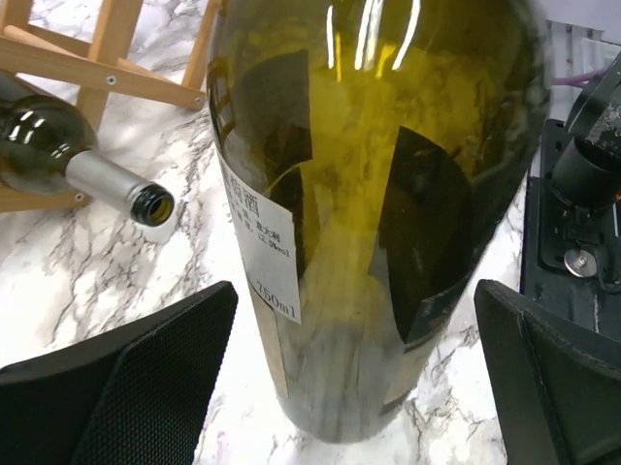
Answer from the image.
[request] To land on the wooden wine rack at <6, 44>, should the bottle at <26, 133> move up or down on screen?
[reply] up
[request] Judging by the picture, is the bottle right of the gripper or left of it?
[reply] left
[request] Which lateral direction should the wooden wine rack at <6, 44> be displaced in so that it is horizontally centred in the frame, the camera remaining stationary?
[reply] right
